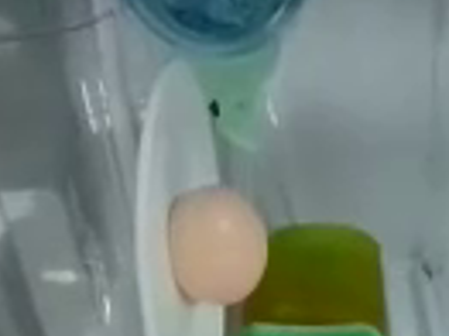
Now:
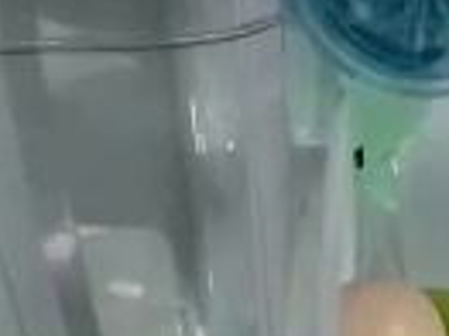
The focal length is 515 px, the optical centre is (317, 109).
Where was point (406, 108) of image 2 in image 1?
[237, 68]
